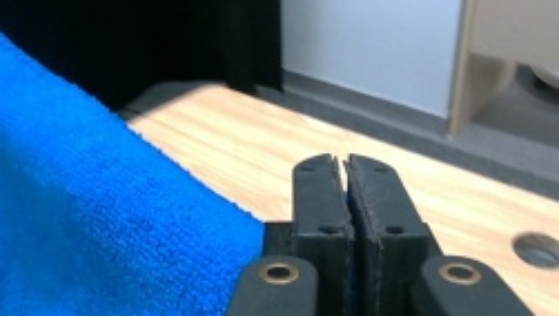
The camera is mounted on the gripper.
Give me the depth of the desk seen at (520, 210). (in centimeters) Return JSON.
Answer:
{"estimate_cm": 50}
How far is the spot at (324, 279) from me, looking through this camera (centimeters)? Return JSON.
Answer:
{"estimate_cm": 8}
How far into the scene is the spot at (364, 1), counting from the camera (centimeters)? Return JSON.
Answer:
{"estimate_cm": 172}
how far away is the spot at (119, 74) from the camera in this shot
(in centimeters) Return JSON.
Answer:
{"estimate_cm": 171}
